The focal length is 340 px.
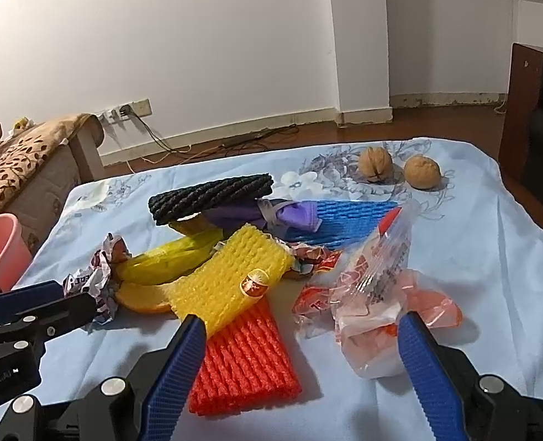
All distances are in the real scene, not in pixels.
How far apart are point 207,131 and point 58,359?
65.94 inches

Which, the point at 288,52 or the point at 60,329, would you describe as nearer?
the point at 60,329

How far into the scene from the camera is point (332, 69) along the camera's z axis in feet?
5.283

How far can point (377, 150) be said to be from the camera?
0.326 m

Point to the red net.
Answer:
(243, 361)

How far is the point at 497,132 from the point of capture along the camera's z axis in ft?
4.970

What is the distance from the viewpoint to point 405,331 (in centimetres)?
10.7

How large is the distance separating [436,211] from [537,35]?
2115 millimetres

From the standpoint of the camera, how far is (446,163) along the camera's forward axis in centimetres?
32.7

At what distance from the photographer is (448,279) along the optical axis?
0.218 meters

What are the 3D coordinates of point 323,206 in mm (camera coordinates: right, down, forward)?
(46, -12, 297)

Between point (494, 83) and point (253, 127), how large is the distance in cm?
160.8

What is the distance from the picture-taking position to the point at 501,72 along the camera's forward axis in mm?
1712

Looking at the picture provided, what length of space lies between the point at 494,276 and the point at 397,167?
172 millimetres

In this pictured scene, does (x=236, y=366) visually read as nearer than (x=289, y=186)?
Yes

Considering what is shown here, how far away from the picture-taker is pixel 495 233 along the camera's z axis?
23.5 centimetres

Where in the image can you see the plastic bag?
[373, 304]

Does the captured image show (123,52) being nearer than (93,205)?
No

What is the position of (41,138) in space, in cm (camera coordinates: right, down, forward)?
(-64.7, -23.0, 77.4)
